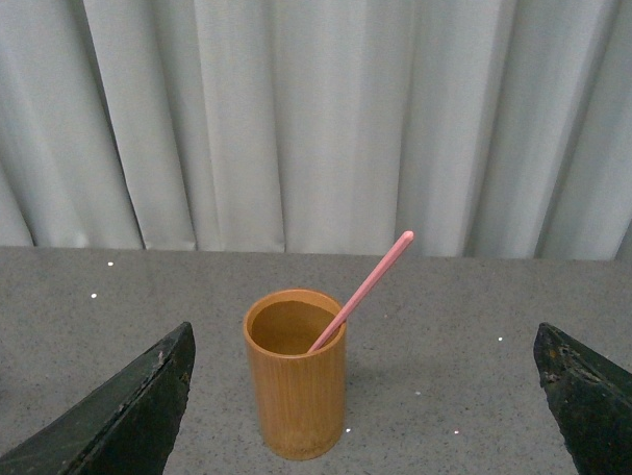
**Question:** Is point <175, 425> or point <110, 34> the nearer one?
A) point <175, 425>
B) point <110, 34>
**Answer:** A

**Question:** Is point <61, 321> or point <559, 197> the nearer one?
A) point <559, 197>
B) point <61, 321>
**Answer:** B

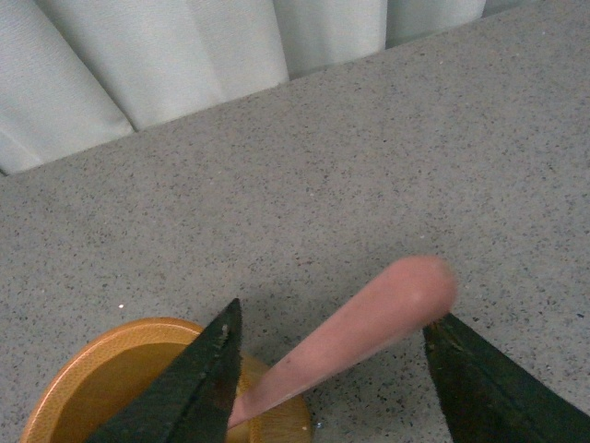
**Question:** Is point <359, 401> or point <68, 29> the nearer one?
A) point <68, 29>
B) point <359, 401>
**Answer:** B

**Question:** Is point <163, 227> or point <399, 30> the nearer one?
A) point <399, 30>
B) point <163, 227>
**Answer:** B

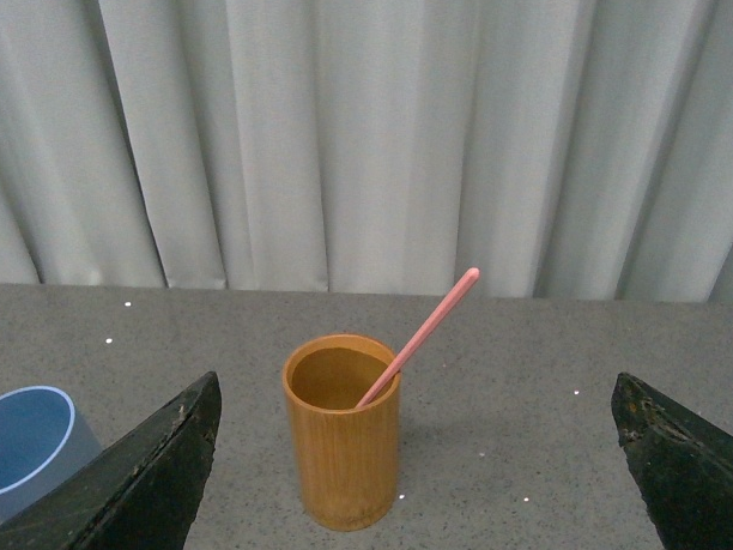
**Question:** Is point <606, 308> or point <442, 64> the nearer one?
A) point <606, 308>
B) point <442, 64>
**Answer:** B

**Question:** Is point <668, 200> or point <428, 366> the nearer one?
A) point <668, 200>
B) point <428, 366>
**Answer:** B

